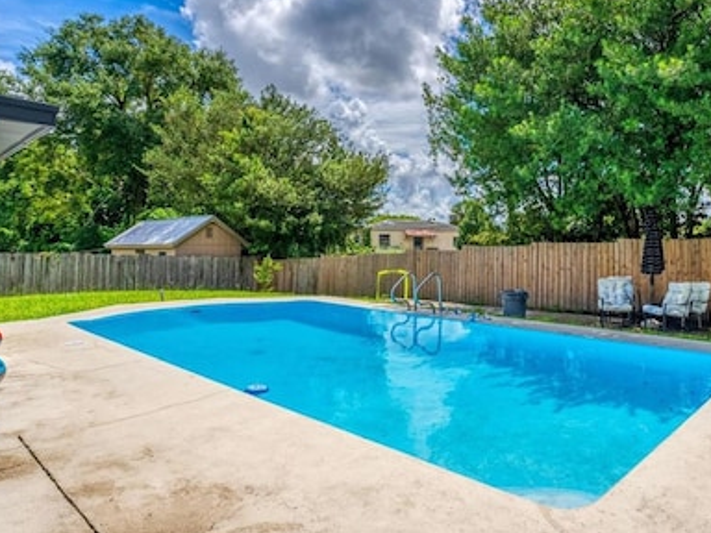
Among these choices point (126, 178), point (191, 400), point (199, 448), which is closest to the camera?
point (199, 448)

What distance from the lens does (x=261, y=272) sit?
18.2 meters

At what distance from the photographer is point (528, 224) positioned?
13.8 metres

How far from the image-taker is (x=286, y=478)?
119 inches

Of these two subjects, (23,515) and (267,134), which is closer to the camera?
(23,515)

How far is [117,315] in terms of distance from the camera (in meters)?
11.8

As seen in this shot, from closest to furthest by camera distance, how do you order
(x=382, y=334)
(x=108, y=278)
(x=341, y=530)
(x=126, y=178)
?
(x=341, y=530) → (x=382, y=334) → (x=108, y=278) → (x=126, y=178)

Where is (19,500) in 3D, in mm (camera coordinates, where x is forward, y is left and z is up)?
(2907, 1650, -1153)

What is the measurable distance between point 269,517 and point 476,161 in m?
10.6

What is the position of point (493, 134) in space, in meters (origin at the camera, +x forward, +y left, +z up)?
(10.76, -3.10, 2.96)

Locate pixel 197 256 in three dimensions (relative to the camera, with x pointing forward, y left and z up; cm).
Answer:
(1873, 539, 45)

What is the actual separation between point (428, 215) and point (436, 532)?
1701 inches

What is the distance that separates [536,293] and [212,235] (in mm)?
12914

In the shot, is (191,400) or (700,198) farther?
(700,198)

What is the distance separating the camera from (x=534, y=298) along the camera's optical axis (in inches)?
453

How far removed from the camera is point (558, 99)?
368 inches

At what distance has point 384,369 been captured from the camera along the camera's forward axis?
7486mm

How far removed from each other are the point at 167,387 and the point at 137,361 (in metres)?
1.36

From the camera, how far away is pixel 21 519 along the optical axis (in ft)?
8.90

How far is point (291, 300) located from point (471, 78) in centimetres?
767

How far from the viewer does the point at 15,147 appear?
6653 mm

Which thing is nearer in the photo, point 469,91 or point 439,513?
point 439,513

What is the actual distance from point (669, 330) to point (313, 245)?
13.7 meters
